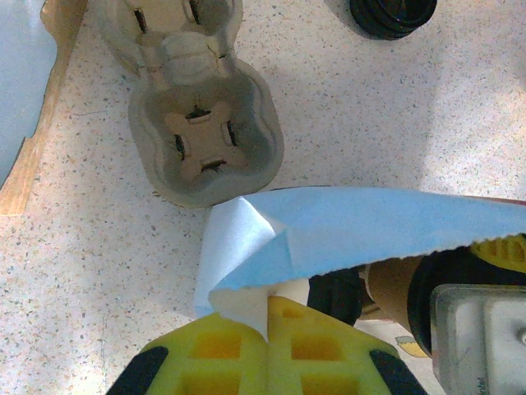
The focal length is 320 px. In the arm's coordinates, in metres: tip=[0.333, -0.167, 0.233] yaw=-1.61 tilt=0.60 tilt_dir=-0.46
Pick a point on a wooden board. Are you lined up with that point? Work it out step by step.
Wooden board: pixel (61, 16)
Spot straight below the gripper: (206, 248)
Error right in the image ≈ -0.118 m
Error up in the image ≈ 0.185 m
Image right, in the arm's axes = (cos(yaw), sin(yaw)) = (cos(-1.61), sin(-1.61)) = (-0.039, -0.999)
Image up, in the arm's axes = (-sin(yaw), cos(yaw)) = (0.999, -0.039)
Move = error right * image right + error up * image up = -0.118 * (-0.039, -0.999) + 0.185 * (0.999, -0.039) = (0.189, 0.111) m
New position = tip + move = (0.333, -0.167) + (0.189, 0.111) = (0.522, -0.056) m
Distance to move = sqrt(0.189^2 + 0.111^2) = 0.219 m
Lined up (within 0.02 m)? 0.219 >= 0.02, so no
